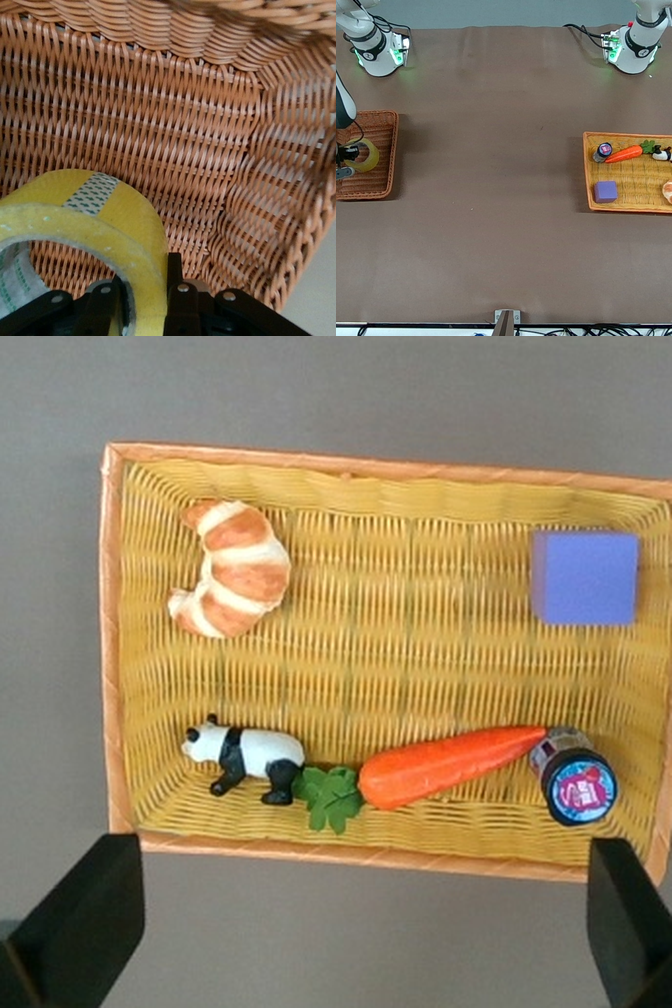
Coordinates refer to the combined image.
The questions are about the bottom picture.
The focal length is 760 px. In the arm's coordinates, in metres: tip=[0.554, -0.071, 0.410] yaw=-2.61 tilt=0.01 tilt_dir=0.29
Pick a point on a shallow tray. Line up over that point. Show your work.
Shallow tray: pixel (389, 471)
Going straight down, the gripper lands at: (402, 631)
Error right in the picture ≈ -0.006 m
Error up in the picture ≈ 0.115 m
Picture right, in the arm's axes = (cos(yaw), sin(yaw)) = (cos(-2.61), sin(-2.61)) = (-0.862, -0.507)
Picture up, in the arm's axes = (-sin(yaw), cos(yaw)) = (0.507, -0.862)
Move = error right * picture right + error up * picture up = -0.006 * (-0.862, -0.507) + 0.115 * (0.507, -0.862) = (0.063, -0.096) m
Goal = tip + move = (0.554, -0.071) + (0.063, -0.096) = (0.617, -0.167) m
Distance to move = sqrt(0.063^2 + (-0.096)^2) = 0.115 m
Lined up before the move (within 0.02 m)? 0.115 >= 0.02, so no
